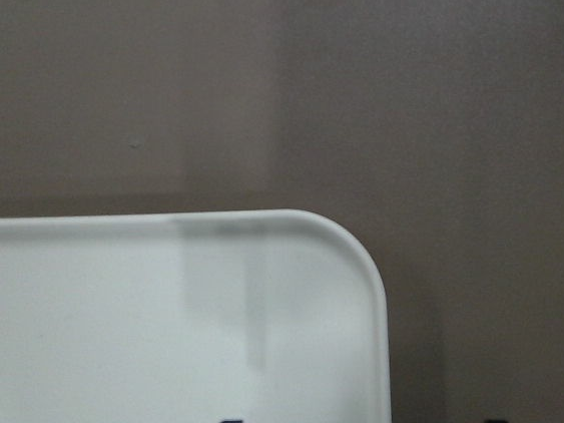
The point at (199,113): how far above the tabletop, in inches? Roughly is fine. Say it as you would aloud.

Zero inches

